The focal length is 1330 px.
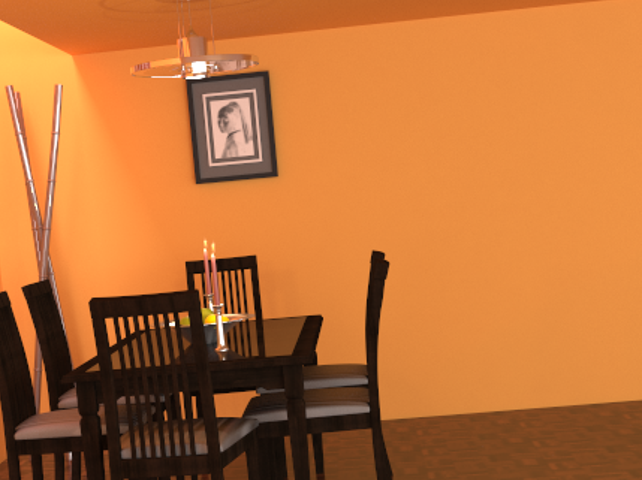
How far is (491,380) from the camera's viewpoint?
582 centimetres

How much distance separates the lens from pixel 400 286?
5810 millimetres

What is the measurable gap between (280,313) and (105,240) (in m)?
0.84

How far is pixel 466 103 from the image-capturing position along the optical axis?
5.78 m

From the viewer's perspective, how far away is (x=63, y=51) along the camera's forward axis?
582 centimetres

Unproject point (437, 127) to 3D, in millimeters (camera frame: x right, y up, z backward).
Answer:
(499, 479, -5787)

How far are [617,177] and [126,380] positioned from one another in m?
3.06

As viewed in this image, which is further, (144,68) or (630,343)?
(630,343)

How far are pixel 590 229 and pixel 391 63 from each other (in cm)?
111

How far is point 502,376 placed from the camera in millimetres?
5815

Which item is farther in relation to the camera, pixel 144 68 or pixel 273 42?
pixel 273 42

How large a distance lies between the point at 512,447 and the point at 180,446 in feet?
6.48

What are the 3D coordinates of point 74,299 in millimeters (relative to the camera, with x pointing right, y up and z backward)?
(-1097, -265, -5849)

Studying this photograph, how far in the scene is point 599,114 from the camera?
5767mm

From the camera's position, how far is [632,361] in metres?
5.80

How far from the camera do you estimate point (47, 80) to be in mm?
5820

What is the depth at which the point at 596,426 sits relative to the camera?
5.27 meters

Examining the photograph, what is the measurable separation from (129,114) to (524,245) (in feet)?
5.93

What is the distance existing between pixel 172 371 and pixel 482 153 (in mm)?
2766

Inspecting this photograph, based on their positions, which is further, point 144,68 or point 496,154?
point 496,154

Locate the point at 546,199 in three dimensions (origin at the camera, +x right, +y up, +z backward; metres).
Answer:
(0.97, 0.17, -5.78)
